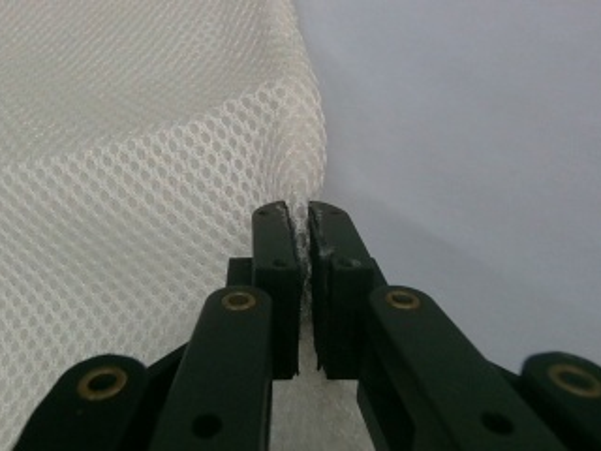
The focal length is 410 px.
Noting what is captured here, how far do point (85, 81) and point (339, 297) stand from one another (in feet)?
0.503

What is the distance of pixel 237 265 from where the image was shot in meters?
0.088

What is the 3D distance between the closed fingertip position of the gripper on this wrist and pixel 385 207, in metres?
0.045

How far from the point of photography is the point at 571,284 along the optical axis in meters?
0.126

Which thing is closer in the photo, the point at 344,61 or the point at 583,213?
the point at 583,213

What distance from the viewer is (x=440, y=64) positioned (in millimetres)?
161

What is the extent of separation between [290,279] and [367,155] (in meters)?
0.089

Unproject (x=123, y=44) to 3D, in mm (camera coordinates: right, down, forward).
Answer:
(-78, -80, 174)

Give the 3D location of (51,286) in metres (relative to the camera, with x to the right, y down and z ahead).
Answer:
(-0.079, 0.019, 0.124)

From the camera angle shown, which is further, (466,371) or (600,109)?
(600,109)

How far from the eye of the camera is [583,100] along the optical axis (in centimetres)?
14.6

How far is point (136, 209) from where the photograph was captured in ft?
0.426

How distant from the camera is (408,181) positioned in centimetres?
14.7

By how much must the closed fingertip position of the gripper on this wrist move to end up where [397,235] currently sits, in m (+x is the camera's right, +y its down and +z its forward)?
(0.031, -0.003, 0.027)

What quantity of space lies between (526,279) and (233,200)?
93 mm

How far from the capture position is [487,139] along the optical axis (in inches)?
5.80

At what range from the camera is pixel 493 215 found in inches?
5.41

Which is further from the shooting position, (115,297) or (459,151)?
(459,151)

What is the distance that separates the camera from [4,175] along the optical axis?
5.63 inches

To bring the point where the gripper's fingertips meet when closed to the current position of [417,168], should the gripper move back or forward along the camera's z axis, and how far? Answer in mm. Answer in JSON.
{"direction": "forward", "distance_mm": 35}

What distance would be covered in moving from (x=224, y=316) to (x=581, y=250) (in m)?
0.116

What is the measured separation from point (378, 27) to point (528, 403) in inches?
6.20

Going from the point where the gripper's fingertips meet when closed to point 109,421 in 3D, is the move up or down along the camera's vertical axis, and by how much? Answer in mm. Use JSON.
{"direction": "down", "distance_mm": 18}

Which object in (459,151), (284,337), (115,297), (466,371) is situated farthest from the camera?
(459,151)

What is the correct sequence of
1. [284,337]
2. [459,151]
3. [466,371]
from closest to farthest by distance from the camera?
[466,371] → [284,337] → [459,151]

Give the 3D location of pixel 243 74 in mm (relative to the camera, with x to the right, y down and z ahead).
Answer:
(-22, -57, 154)
